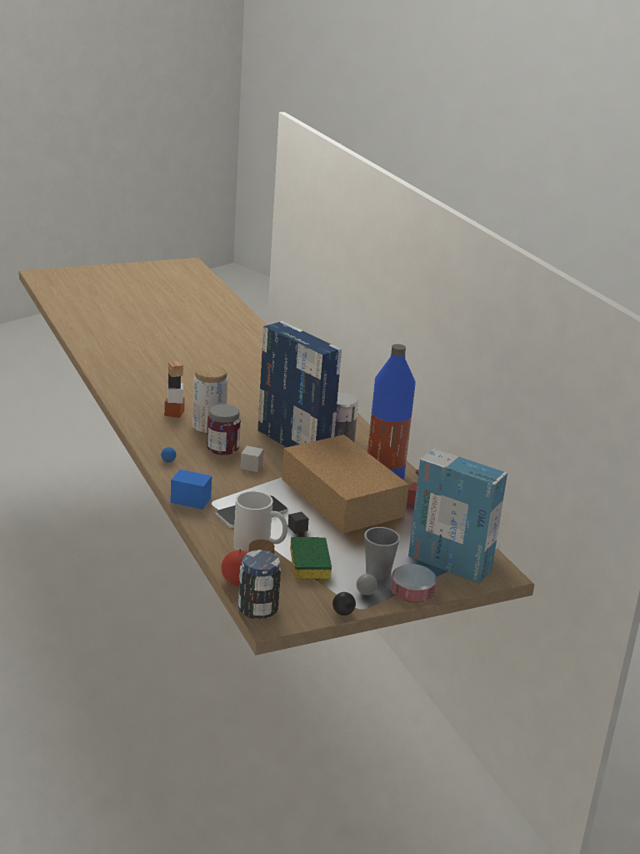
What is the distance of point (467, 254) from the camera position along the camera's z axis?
2.900 meters

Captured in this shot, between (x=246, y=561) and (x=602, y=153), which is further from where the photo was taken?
(x=602, y=153)

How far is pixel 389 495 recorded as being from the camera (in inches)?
97.14

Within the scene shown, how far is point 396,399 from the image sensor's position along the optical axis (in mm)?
2544

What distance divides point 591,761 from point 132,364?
1.493 metres

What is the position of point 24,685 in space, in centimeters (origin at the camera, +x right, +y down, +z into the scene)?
(-81.4, 71.1, 330.2)

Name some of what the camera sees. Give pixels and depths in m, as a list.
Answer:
- box (297, 385): 2.675 m

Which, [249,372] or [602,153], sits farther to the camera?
[602,153]

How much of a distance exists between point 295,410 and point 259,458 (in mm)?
146

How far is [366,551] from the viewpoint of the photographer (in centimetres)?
228.8

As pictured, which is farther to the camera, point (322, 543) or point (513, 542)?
point (513, 542)

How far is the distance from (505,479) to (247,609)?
542 mm

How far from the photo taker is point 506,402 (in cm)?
282.4

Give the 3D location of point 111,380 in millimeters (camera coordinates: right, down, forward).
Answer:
(-526, -117, 3020)

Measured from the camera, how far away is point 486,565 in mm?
2314

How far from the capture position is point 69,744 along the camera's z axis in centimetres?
310.6

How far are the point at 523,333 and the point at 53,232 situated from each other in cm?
343.7

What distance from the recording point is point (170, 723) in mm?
3205
